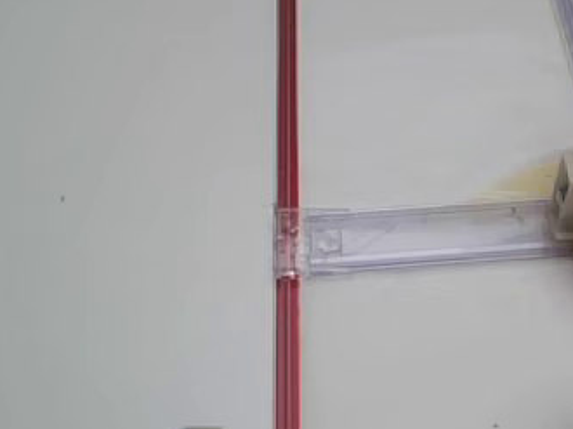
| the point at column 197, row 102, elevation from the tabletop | 0 mm |
